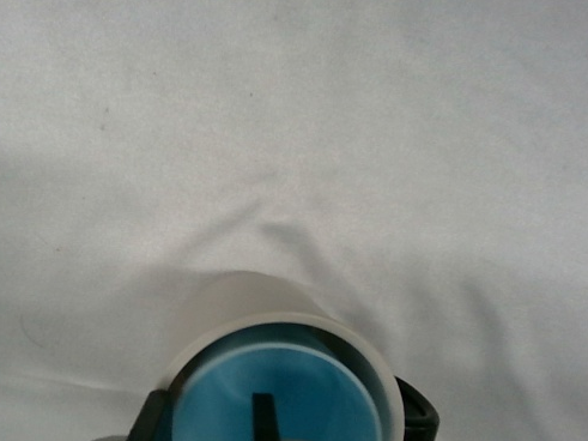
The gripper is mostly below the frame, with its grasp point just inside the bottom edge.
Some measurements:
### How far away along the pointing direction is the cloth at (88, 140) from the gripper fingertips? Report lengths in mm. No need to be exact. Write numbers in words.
sixty-six millimetres

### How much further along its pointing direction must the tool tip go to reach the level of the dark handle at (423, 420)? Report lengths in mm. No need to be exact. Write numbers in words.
forty-six millimetres

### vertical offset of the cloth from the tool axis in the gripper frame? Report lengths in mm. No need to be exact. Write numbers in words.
one hundred twelve millimetres up

